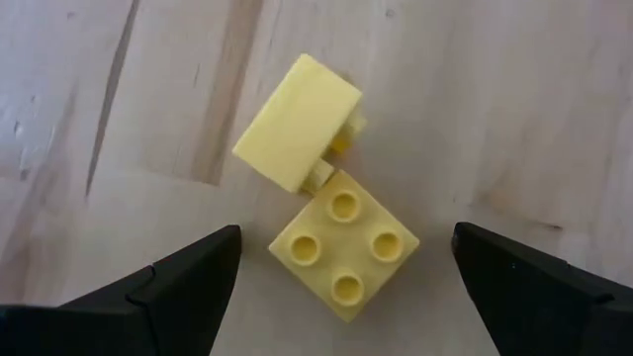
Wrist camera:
the small yellow block at (343, 246) how wide
I need it in meters.
0.031
Can you tell how far the small yellow block at (343, 246) is from the camera in meters?
0.090
